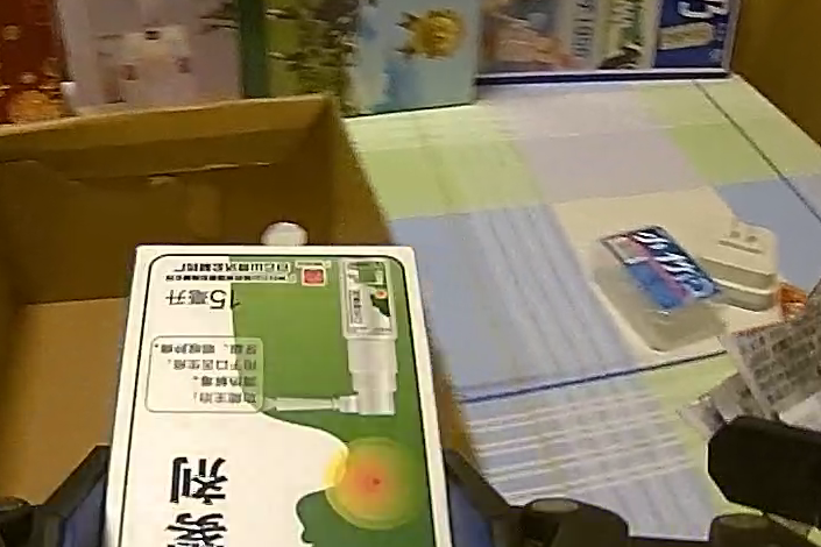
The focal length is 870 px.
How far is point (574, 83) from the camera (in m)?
0.780
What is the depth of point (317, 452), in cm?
11.9
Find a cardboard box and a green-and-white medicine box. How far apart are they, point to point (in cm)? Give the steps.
Cardboard box: pixel (164, 205), depth: about 51.4 cm
Green-and-white medicine box: pixel (281, 473), depth: about 11.7 cm
Gap across the image: about 9.1 cm
Depth gap = 51.4 - 11.7 = 39.7 cm
Total distance = sqrt(gap across the image^2 + depth gap^2) = sqrt(9.1^2 + 39.7^2) = 40.7 cm
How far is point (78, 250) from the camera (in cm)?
52.8
